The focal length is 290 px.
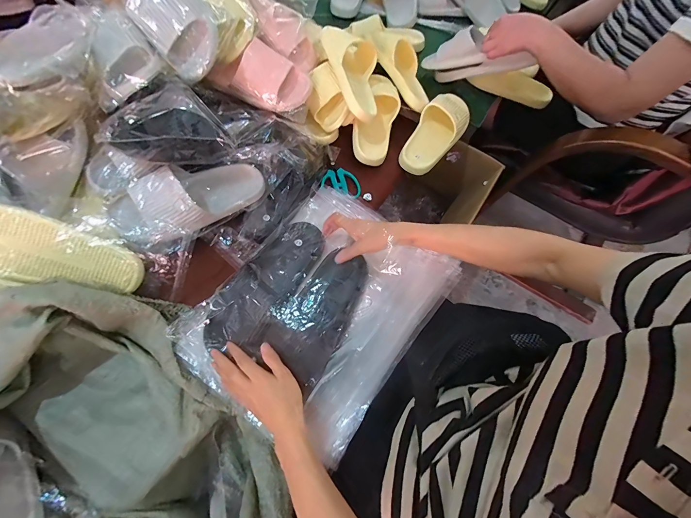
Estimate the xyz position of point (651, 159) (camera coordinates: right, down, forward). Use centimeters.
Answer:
(64.2, -20.9, 60.8)

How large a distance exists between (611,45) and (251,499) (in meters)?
1.155

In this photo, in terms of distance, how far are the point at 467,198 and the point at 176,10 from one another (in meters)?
0.862

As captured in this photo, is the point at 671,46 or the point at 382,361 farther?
the point at 671,46

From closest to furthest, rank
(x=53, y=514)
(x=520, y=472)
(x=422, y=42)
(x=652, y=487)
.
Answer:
1. (x=652, y=487)
2. (x=520, y=472)
3. (x=53, y=514)
4. (x=422, y=42)

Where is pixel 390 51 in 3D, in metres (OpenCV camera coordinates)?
(0.110, -0.502, 0.702)

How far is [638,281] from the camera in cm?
26.0

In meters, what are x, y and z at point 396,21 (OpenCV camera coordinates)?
(0.169, -0.783, 0.956)

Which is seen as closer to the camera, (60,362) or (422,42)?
(60,362)

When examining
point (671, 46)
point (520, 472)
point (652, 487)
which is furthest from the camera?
point (671, 46)

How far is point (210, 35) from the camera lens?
49.1 cm

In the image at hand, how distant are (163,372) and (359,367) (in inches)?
12.05

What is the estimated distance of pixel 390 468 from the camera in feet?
1.263

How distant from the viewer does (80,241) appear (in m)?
0.450

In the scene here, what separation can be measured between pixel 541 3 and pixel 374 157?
0.977 m

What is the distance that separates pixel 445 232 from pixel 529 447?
0.918 ft

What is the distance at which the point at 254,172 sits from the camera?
0.578 metres

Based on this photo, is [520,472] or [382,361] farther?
[382,361]

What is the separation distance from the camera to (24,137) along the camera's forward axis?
0.508 metres

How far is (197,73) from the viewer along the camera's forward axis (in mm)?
506

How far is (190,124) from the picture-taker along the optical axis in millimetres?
469

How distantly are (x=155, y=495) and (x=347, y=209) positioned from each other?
57.8 cm

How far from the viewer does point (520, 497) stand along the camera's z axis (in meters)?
0.219
